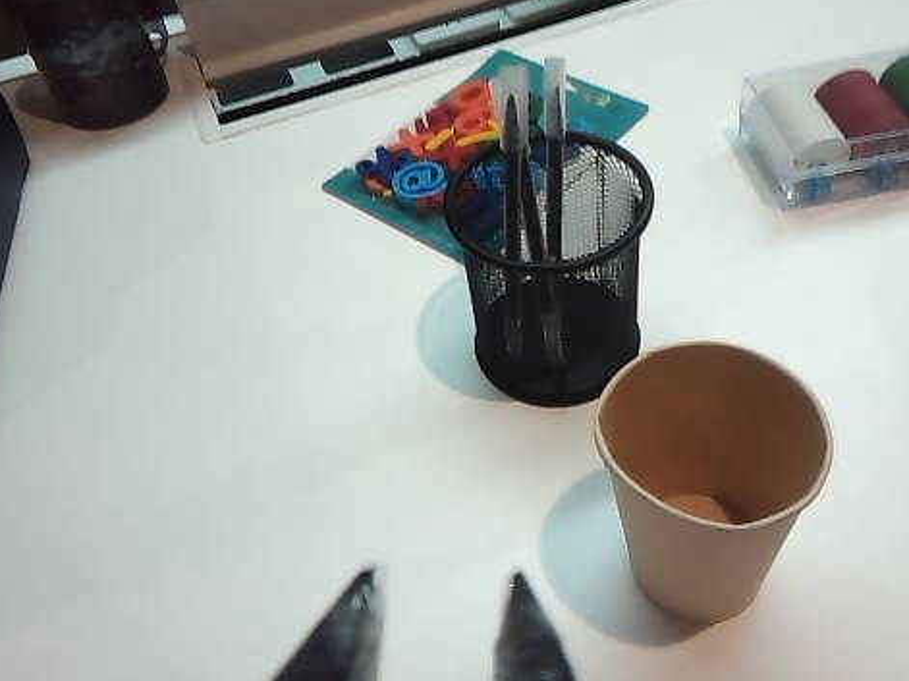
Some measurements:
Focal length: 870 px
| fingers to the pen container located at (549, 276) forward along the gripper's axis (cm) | 24 |
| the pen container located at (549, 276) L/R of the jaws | right |
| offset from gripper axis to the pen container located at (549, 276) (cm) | right 2, down 10 |
